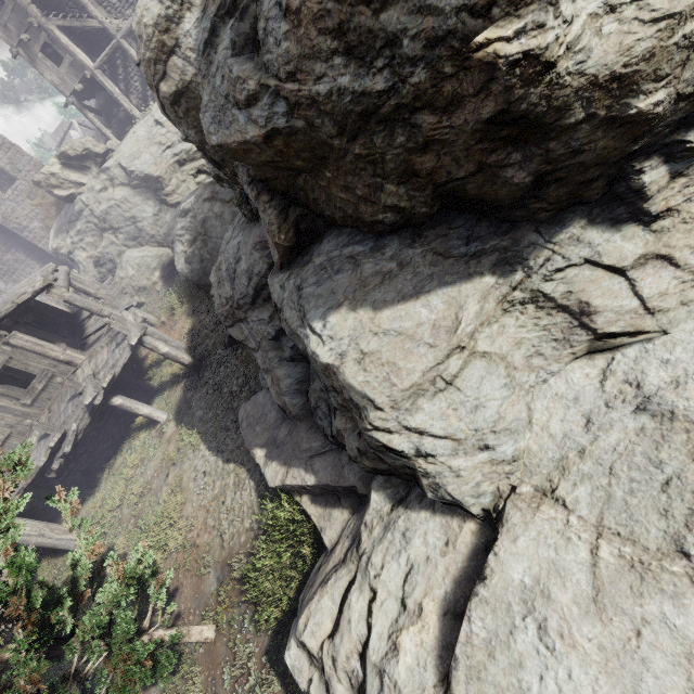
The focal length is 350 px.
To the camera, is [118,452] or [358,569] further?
[118,452]

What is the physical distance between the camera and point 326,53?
3000 millimetres

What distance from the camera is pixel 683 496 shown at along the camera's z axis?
291 cm

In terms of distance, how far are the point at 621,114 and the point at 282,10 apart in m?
3.04

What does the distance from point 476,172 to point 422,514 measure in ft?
12.7

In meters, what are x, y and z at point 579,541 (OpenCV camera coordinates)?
(2.10, 1.75, 3.13)

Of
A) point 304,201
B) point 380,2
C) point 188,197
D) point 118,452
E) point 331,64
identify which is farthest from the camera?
point 188,197

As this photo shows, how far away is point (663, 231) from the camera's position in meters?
3.54

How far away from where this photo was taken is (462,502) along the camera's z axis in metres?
3.79

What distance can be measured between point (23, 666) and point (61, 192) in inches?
928

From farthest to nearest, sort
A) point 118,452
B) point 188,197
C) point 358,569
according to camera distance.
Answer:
point 188,197 > point 118,452 > point 358,569

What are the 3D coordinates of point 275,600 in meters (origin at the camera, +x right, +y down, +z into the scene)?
(-1.34, 4.77, 6.53)

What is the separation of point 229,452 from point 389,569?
6.46 meters

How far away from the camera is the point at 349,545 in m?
5.07

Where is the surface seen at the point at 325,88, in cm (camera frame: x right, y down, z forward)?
(-19, -236, 317)

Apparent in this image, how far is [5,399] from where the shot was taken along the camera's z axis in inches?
458

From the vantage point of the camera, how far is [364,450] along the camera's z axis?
15.6 feet

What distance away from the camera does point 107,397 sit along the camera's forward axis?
11.4m

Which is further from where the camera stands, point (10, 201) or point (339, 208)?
point (10, 201)

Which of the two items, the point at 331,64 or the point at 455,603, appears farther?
the point at 455,603

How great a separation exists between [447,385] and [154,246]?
21.8 metres

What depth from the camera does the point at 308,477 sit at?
6.11m

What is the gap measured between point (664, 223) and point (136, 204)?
23.2 meters
